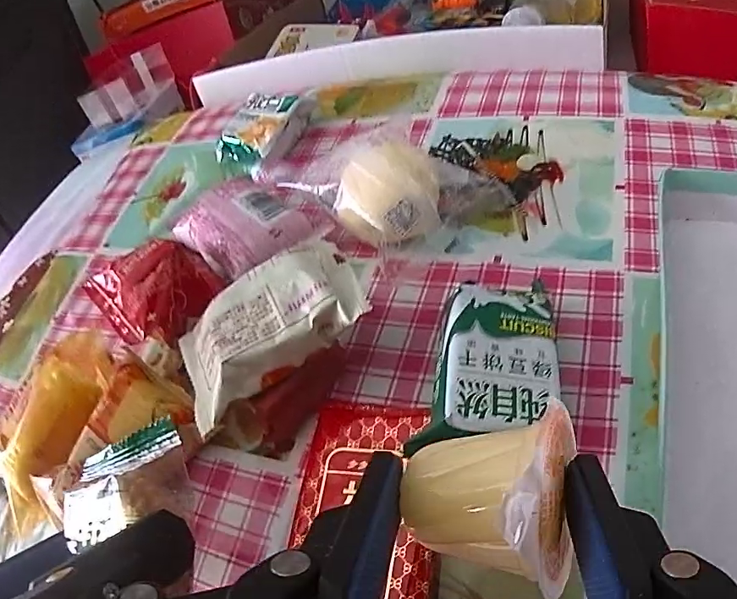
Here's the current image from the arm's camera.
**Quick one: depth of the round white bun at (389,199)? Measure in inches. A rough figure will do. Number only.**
10

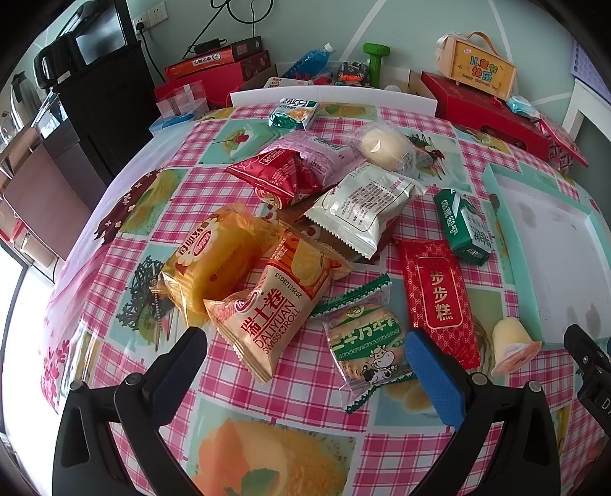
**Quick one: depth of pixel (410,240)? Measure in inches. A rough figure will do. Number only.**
7

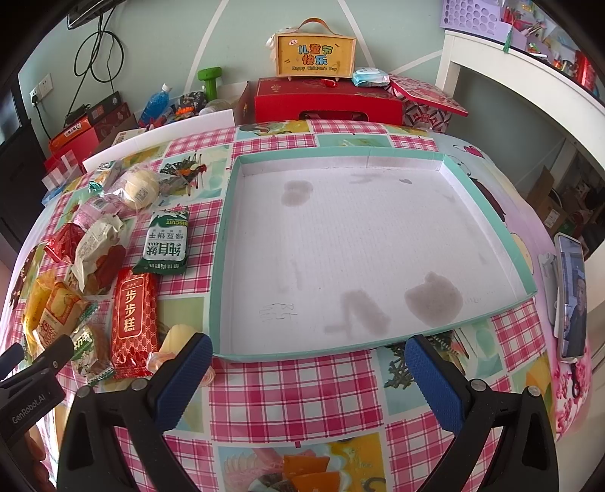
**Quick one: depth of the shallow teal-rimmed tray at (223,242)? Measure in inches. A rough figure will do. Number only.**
8

